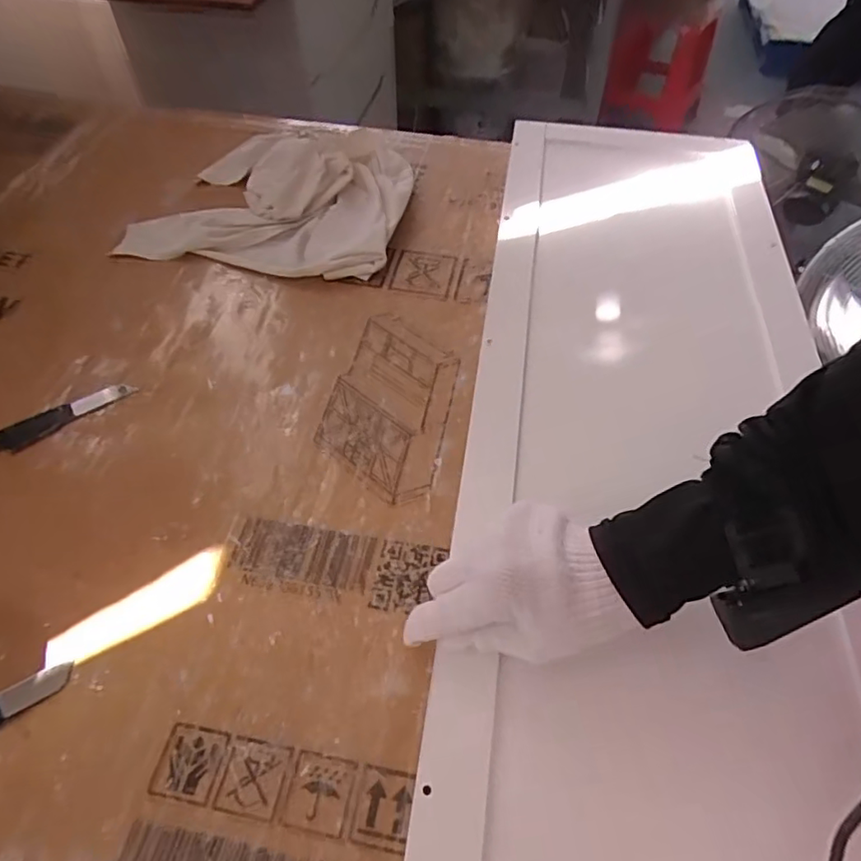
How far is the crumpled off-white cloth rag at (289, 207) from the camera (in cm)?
66.7
